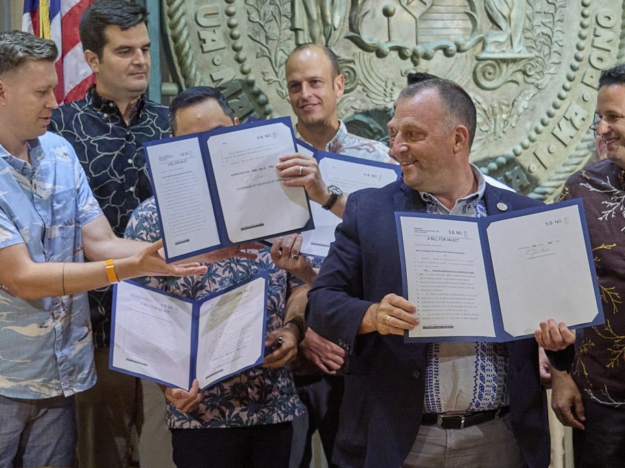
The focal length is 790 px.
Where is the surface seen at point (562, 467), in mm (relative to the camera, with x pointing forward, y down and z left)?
(4118, 1222, -1308)

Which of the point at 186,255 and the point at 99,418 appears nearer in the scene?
the point at 186,255

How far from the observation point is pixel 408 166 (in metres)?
2.39

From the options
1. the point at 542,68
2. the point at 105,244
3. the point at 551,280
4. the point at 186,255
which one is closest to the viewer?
the point at 551,280

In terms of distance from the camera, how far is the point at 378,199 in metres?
2.41

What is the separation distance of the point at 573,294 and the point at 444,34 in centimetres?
240

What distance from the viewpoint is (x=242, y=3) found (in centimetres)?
400

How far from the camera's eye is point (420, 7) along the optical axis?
4167mm

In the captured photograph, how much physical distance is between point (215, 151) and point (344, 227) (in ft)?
1.73

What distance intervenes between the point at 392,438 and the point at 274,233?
2.64ft

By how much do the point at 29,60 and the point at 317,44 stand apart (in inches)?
55.3

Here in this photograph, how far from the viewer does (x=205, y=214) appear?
8.53 ft

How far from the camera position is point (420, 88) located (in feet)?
8.01

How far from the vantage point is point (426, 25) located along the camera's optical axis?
4194 mm

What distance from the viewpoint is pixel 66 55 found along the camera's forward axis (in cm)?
383

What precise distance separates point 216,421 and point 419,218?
3.55 ft

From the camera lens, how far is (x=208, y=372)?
266 centimetres

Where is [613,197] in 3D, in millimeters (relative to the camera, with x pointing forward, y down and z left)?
(2901, -134, -1109)

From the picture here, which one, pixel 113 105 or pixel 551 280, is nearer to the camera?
pixel 551 280

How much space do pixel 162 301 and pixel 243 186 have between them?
49 cm

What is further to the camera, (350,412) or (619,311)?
(619,311)

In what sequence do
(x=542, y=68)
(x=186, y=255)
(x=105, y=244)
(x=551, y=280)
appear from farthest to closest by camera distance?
(x=542, y=68) → (x=105, y=244) → (x=186, y=255) → (x=551, y=280)

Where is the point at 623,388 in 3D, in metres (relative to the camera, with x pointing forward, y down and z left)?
(2.80, 0.55, -1.11)
